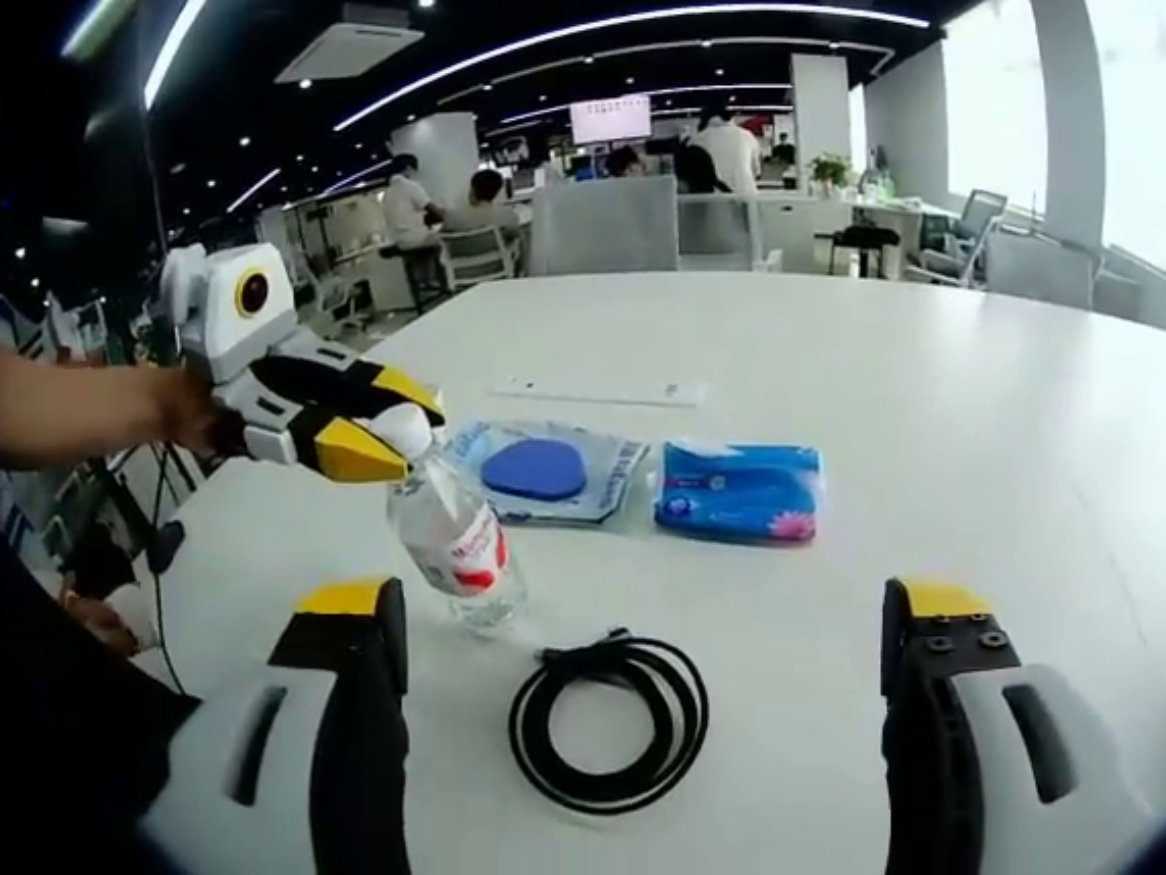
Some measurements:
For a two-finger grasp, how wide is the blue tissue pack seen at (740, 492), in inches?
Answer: 3.1
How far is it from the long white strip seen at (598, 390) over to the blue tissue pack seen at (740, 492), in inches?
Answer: 10.9
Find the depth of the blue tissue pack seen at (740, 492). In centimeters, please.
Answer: 34.2
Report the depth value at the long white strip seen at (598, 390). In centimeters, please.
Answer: 56.6
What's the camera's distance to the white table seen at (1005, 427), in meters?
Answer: 0.395
